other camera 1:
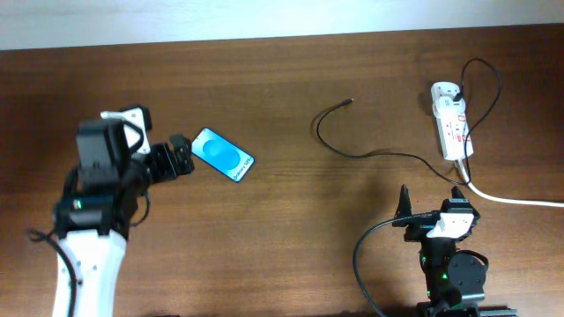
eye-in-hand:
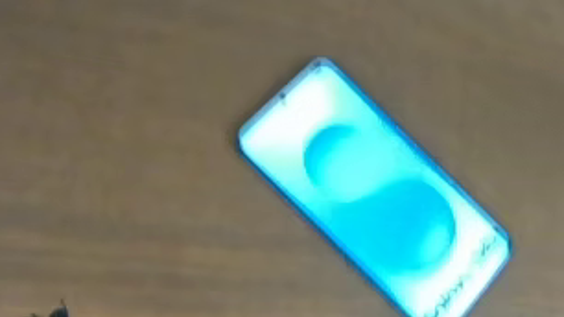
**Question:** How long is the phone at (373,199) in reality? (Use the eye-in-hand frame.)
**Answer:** 16.2 centimeters

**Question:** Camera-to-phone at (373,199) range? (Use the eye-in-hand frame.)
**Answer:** 33.6 centimeters

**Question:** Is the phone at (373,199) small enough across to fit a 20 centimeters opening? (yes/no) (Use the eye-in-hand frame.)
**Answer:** yes

